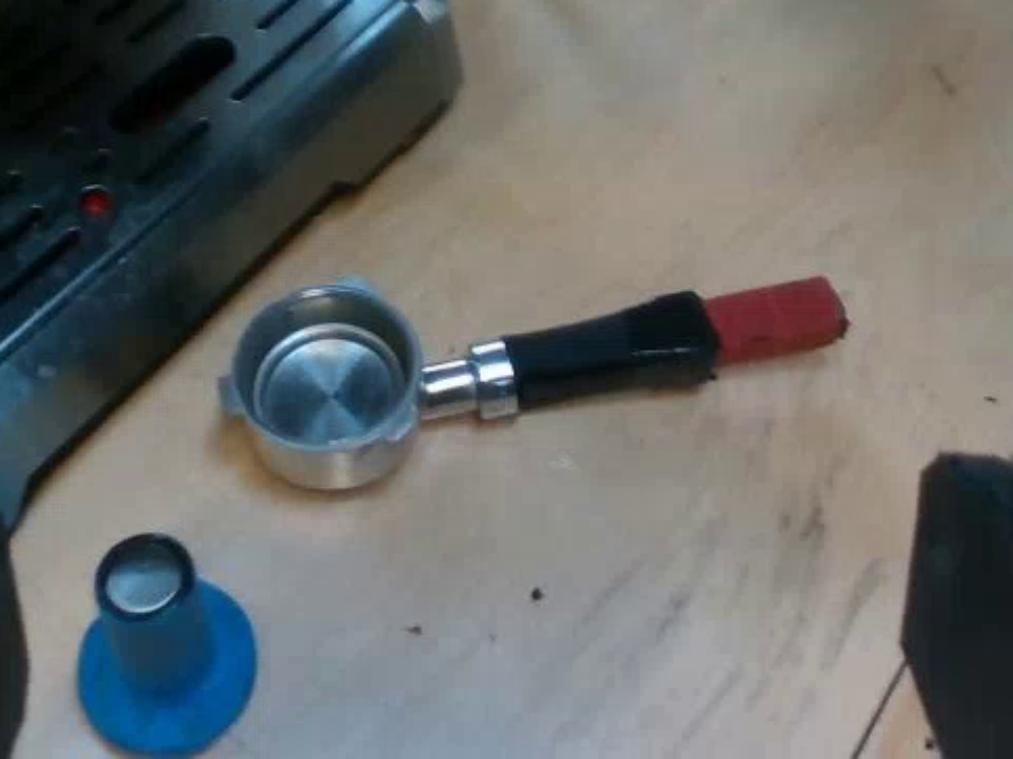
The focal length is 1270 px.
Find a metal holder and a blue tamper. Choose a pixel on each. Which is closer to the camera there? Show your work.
Metal holder: at (324, 391), depth: about 41.3 cm
Blue tamper: at (162, 644), depth: about 32.3 cm
Comparison: 32.3 < 41.3
Closer to the camera: blue tamper
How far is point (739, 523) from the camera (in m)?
0.414
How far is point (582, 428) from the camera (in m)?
0.432
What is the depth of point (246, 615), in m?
0.375
